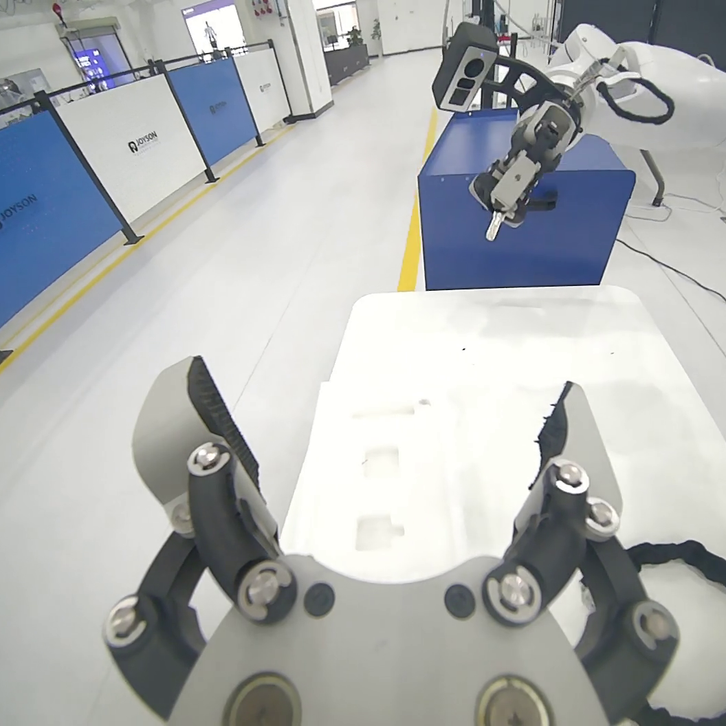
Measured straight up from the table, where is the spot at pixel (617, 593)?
34.0 cm
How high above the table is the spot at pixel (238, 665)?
36.3 cm
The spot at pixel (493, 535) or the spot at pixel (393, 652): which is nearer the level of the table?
the spot at pixel (493, 535)
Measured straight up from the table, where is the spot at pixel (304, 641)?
36.2 cm
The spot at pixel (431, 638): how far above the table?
36.1 cm
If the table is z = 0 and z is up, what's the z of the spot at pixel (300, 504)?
3.1 cm
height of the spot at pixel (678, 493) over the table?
0.0 cm
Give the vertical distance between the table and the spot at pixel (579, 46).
41.3 cm
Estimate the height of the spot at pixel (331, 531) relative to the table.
2.9 cm
